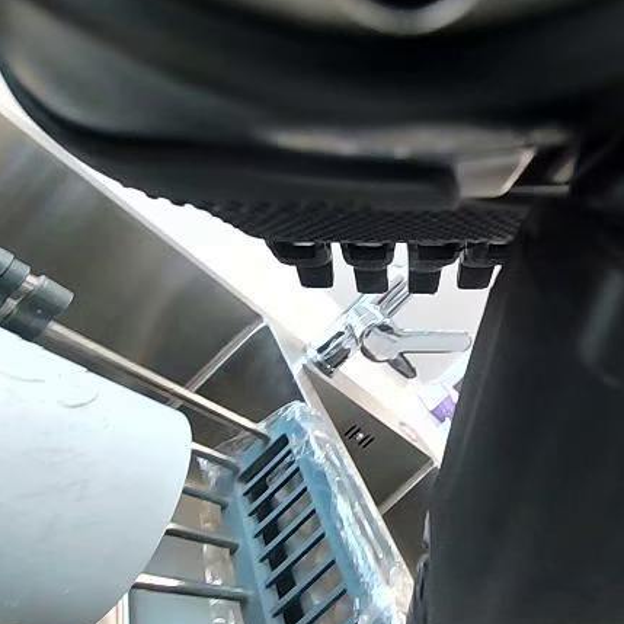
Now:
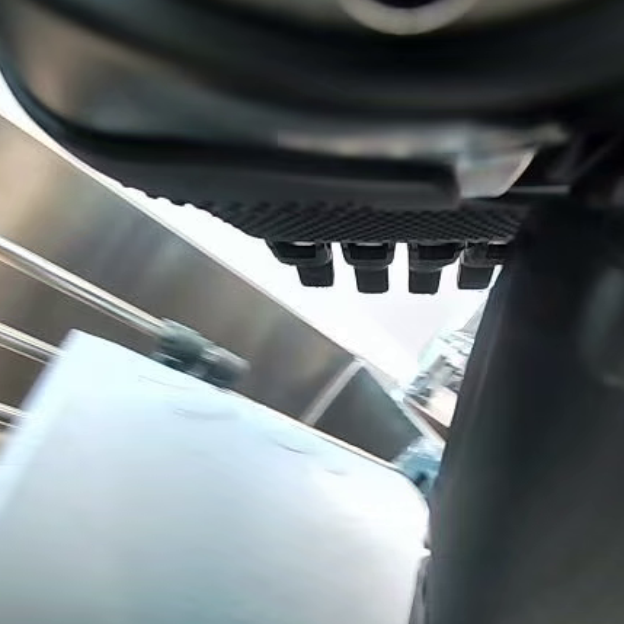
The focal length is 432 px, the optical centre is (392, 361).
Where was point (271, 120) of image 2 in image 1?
on the gripper
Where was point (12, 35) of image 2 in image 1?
on the gripper
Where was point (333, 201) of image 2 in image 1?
on the gripper
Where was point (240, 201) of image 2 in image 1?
on the gripper
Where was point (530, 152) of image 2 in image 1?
on the gripper
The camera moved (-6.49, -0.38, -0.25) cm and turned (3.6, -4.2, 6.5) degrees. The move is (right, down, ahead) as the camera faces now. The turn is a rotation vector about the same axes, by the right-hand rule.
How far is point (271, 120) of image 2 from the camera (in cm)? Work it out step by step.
In image 1: it moves with the camera, so can't triangulate
Estimated depth ≈ 4.4 cm
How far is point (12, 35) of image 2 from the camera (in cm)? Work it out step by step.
In image 1: it moves with the camera, so can't triangulate
Estimated depth ≈ 3.8 cm
